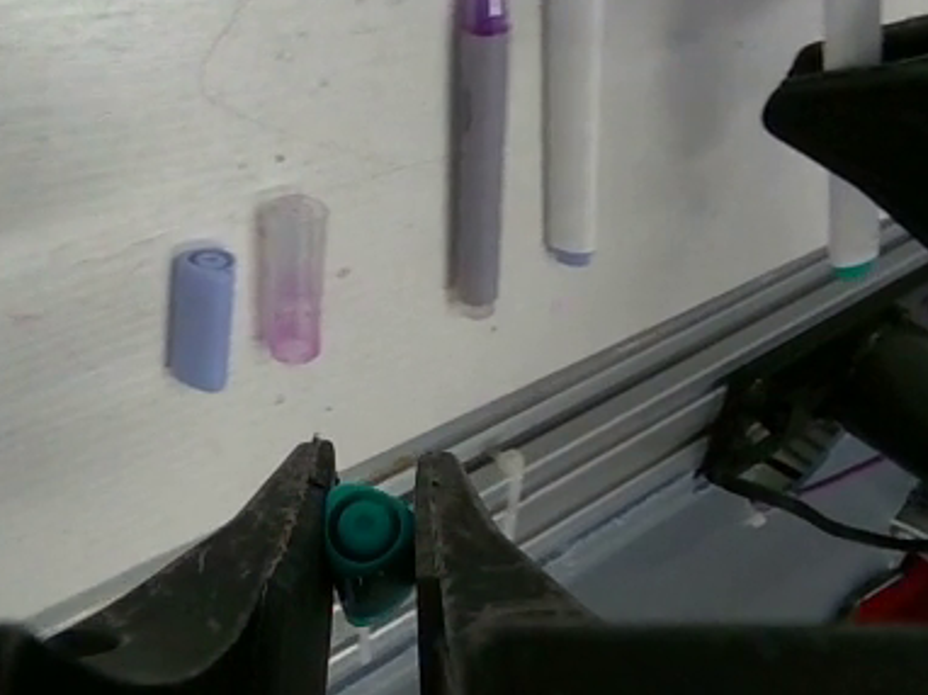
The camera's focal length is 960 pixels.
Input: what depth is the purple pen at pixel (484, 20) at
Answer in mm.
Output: Along the camera's viewing axis, the purple pen at pixel (484, 20) is 206 mm out.
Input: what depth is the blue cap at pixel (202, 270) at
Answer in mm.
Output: Along the camera's viewing axis, the blue cap at pixel (202, 270) is 197 mm out.
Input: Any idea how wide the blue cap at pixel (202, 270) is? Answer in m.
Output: To grasp the blue cap at pixel (202, 270), the gripper must open about 0.013 m.
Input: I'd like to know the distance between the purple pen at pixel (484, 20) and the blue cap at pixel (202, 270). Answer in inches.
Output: The straight-line distance between the purple pen at pixel (484, 20) and the blue cap at pixel (202, 270) is 3.2 in.
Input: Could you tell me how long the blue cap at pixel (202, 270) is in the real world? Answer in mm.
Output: Physically, the blue cap at pixel (202, 270) is about 31 mm in length.
